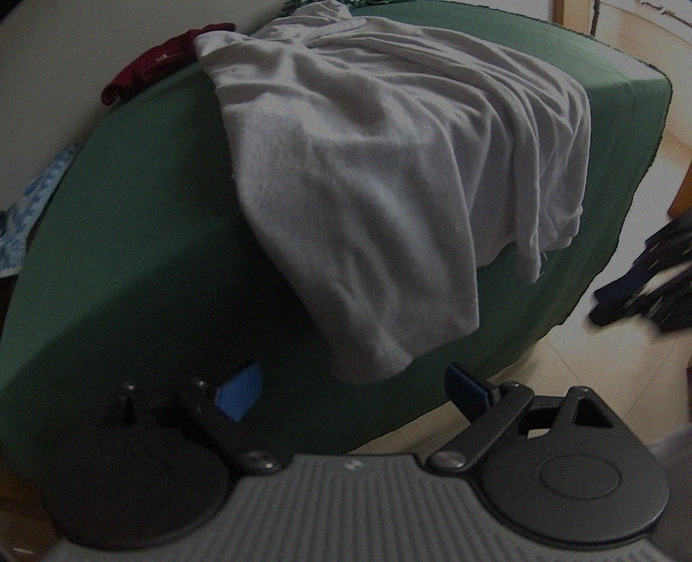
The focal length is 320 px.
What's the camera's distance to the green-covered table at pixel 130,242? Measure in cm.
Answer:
13.9 cm
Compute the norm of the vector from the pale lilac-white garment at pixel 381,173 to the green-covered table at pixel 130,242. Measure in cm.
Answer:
13.2 cm
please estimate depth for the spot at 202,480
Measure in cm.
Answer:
5.0 cm
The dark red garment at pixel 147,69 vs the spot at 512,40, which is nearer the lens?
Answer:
the spot at 512,40
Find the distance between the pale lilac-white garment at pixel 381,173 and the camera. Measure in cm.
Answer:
13.7 cm
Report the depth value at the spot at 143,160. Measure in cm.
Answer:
20.2 cm
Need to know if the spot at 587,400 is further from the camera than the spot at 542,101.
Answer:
no
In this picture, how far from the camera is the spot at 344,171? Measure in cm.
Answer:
13.3 cm
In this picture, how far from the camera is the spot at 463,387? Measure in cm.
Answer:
12.2 cm
